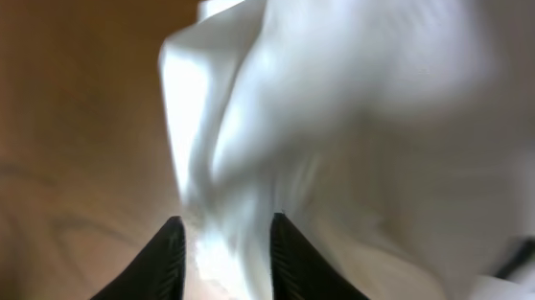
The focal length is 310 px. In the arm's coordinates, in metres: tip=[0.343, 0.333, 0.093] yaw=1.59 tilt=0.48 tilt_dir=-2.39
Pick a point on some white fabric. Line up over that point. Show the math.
White fabric: pixel (348, 84)
Spot straight below the gripper: (277, 174)
Gap right in the image ≈ 0.037 m
Gap up in the image ≈ 0.051 m
Image right, in the arm's axes = (cos(yaw), sin(yaw)) = (cos(1.59), sin(1.59)) = (-0.019, 1.000)
Image up, in the arm's axes = (-sin(yaw), cos(yaw)) = (-1.000, -0.019)
Move = gap right × image right + gap up × image up = 0.037 × (-0.019, 1.000) + 0.051 × (-1.000, -0.019) = (-0.052, 0.036) m
New position = tip + move = (0.343, 0.333) + (-0.052, 0.036) = (0.291, 0.369) m
Length of the move = √((-0.052)² + 0.036²) = 0.063 m
Already lined up (within 0.02 m)? 0.063 ≥ 0.02, so no
